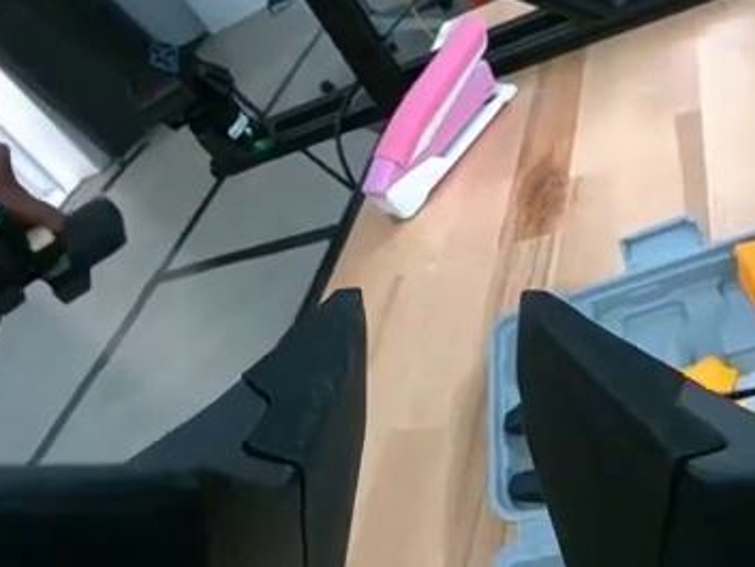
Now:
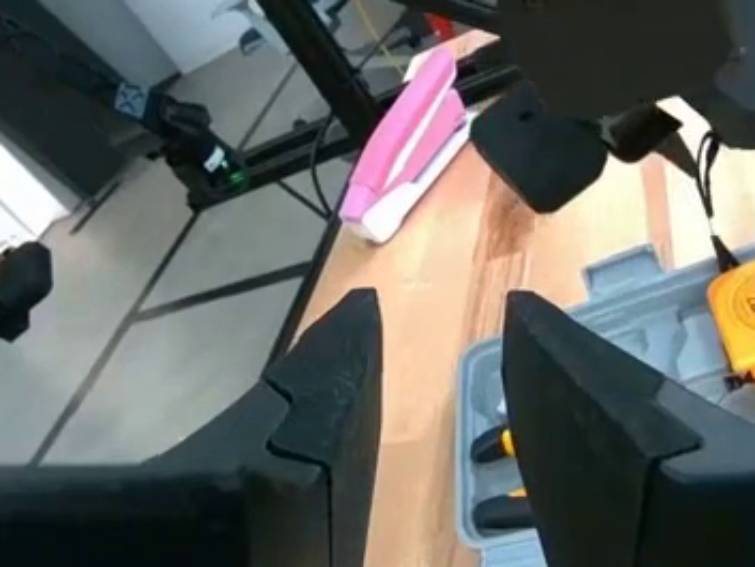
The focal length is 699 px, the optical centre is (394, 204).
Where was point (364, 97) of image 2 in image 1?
[391, 66]
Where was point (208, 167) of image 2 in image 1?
[232, 135]
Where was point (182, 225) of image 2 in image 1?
[207, 191]
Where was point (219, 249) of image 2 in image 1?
[244, 213]
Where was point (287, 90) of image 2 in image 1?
[315, 53]
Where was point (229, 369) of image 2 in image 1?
[254, 331]
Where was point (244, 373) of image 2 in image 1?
[268, 337]
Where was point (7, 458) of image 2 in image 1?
[39, 410]
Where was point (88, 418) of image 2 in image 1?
[117, 373]
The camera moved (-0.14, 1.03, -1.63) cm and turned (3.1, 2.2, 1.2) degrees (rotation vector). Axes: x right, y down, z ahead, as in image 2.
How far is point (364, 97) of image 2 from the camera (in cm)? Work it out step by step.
Same point in image 1: (391, 66)
Lens distortion: small
Without the rotation = (391, 66) rotated by (-3.1, -2.2, -1.2) degrees = (362, 105)
Shift in y = 105 - 97 = 8 px, too small to triangulate
Estimated depth ≈ 73.4 cm
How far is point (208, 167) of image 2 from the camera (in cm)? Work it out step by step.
Same point in image 1: (232, 135)
Lens distortion: small
Without the rotation = (232, 135) rotated by (-3.1, -2.2, -1.2) degrees = (203, 176)
Shift in y = 176 - 167 = 9 px, too small to triangulate
Estimated depth ≈ 85.2 cm
